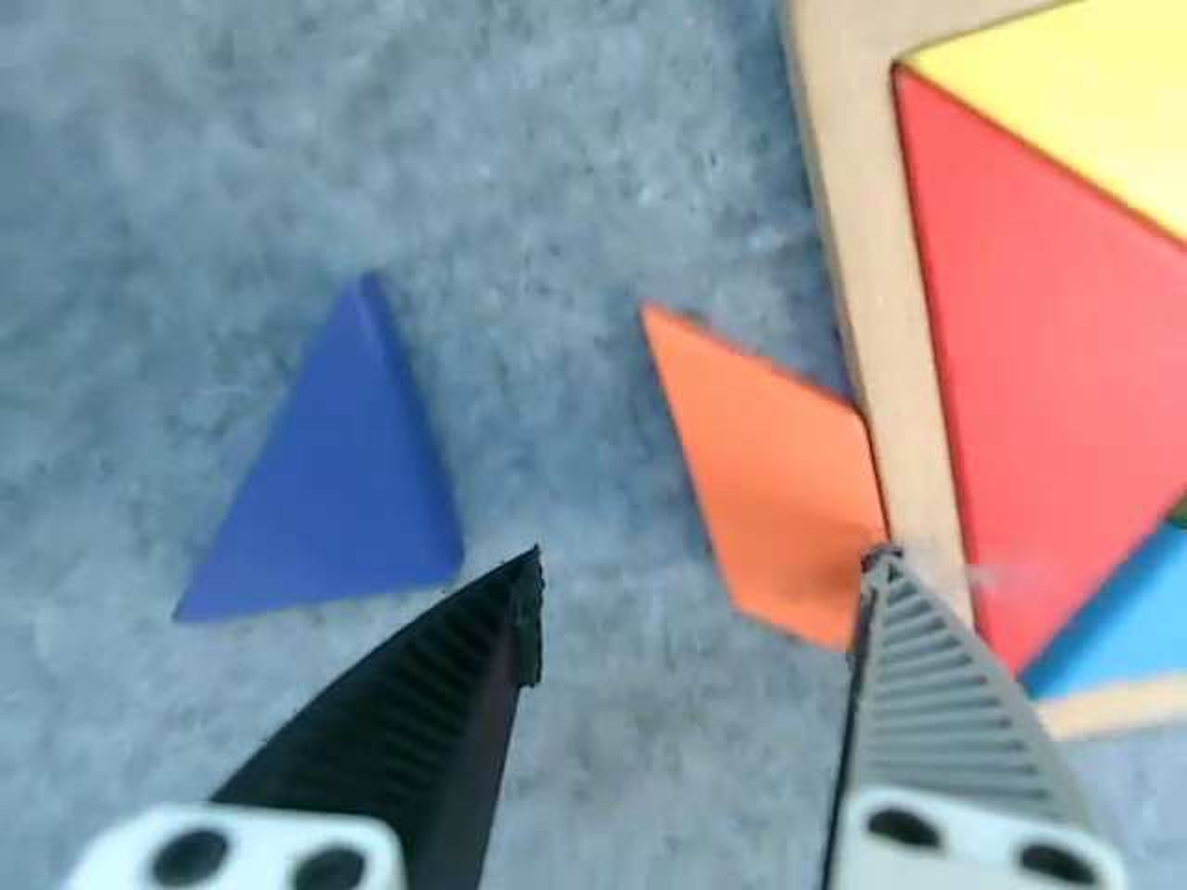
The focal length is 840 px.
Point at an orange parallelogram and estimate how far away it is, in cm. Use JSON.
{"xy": [776, 453], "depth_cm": 11.4}
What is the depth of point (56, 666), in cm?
14.2
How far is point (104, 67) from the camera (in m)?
0.102
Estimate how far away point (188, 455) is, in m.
0.124
